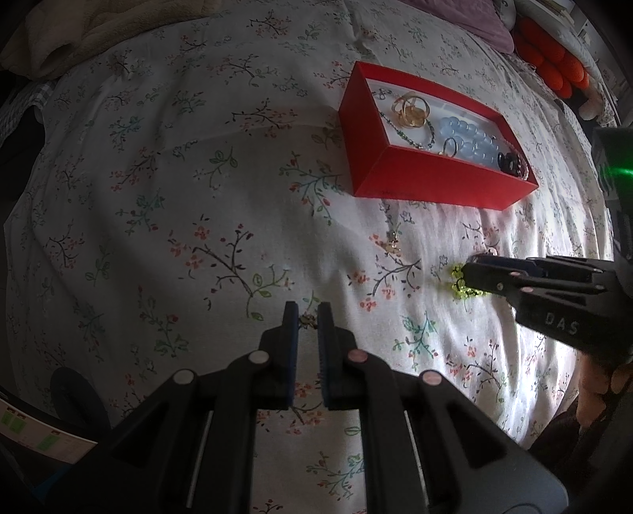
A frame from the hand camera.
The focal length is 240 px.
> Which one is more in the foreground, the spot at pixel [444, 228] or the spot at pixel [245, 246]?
The spot at pixel [245, 246]
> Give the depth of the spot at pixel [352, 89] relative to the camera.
0.154 meters
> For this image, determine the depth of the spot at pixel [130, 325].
0.131 meters
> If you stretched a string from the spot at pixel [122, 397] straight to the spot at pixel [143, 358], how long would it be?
0.049 meters
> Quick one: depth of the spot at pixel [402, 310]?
0.150 meters
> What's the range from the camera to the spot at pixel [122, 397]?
0.119 meters
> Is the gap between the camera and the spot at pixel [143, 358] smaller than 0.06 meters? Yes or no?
No
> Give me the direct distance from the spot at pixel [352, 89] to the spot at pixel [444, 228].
0.131 meters
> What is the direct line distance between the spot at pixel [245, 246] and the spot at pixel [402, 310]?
0.111 meters
